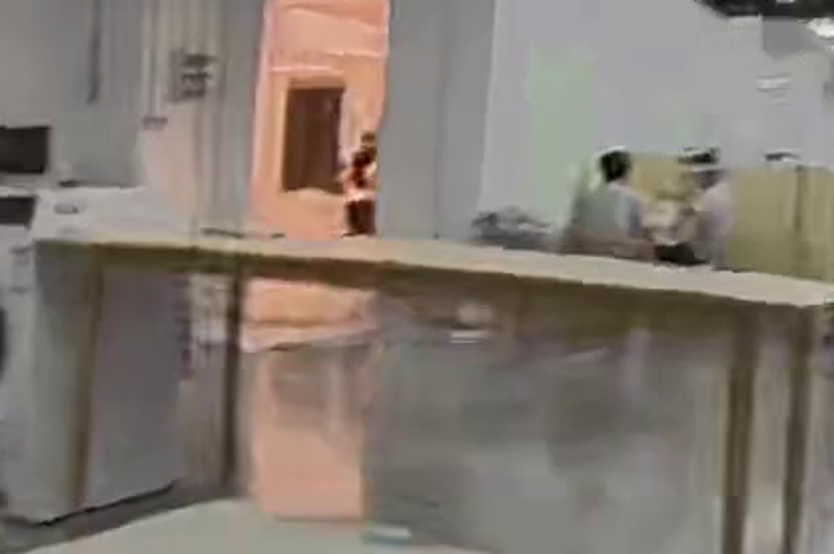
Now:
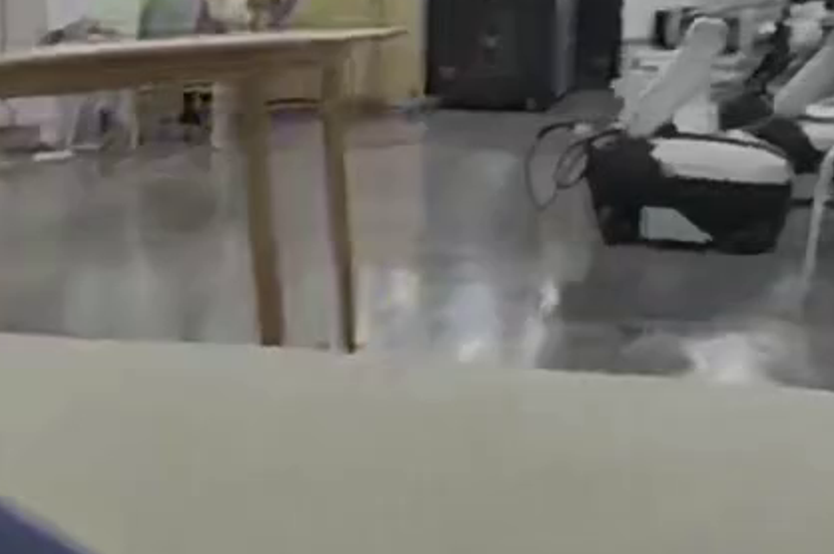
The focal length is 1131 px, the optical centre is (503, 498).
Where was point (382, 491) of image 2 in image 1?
out of view
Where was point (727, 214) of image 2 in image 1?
out of view
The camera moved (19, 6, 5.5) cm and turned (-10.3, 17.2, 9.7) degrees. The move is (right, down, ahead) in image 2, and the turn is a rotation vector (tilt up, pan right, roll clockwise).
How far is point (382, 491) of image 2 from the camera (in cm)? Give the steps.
Match in image 1: out of view, so can't triangulate
Depth by eye: about 76.9 cm
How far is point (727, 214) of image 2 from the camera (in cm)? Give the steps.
Match in image 1: out of view, so can't triangulate
Depth by eye: about 358.5 cm
